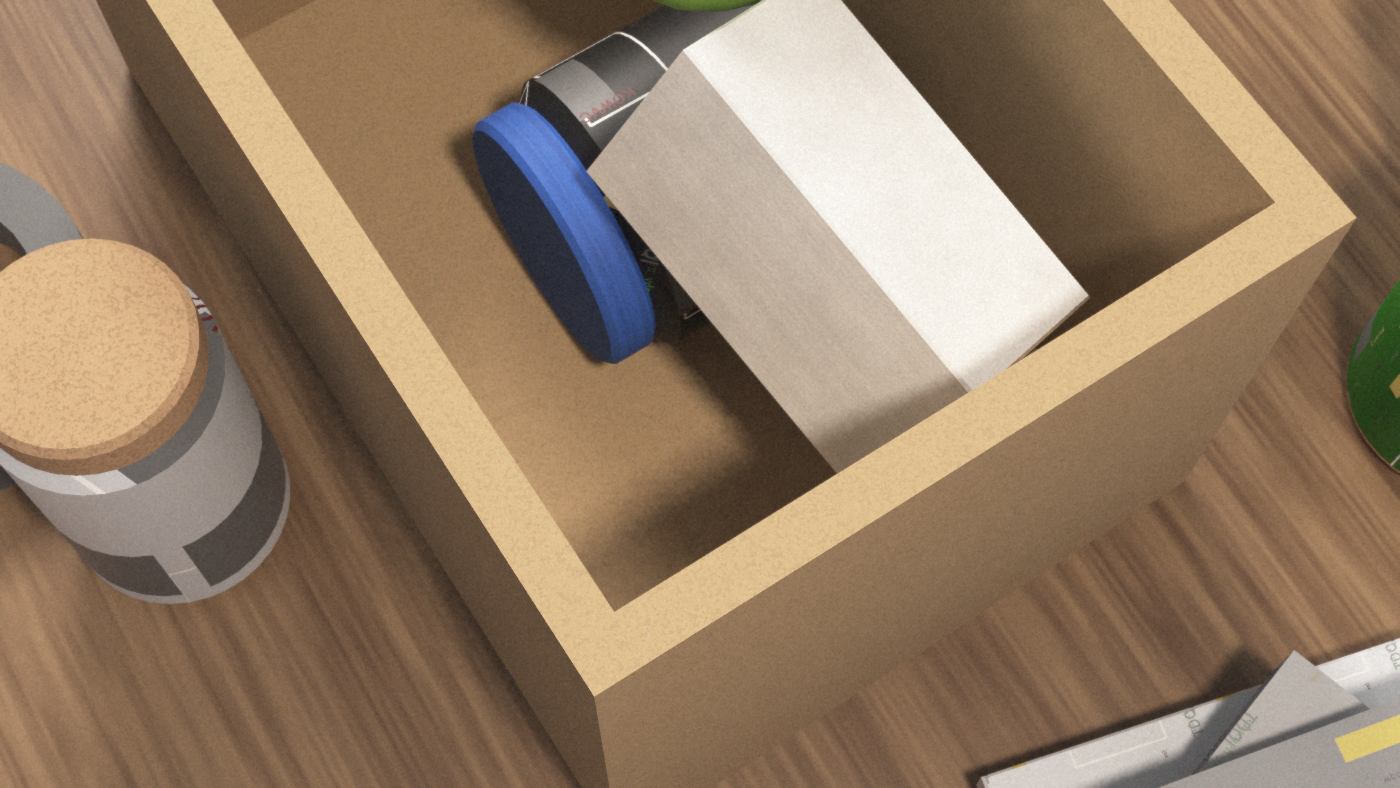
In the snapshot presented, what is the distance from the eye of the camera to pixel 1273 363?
0.629m

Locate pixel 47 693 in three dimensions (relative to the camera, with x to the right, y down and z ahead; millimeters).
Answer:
(-187, 86, 587)

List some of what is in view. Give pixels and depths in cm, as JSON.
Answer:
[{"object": "box", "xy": [831, 225], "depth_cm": 48.1}]

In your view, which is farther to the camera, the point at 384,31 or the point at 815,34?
the point at 384,31

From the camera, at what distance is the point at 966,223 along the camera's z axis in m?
0.499

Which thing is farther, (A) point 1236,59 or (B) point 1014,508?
(A) point 1236,59

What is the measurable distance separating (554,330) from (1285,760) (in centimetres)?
24.8

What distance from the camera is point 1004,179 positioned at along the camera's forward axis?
581 millimetres

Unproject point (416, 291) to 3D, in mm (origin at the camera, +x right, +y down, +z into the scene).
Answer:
(-87, -32, 633)

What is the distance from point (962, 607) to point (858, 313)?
120mm

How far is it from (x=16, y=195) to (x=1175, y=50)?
1.148 ft

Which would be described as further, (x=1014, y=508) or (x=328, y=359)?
(x=328, y=359)

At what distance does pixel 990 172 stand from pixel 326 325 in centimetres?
19.7

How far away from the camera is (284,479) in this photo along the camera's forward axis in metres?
0.596

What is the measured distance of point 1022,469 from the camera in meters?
0.471

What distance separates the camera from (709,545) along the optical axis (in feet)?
1.975

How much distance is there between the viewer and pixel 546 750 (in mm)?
581

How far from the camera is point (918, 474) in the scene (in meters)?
0.433
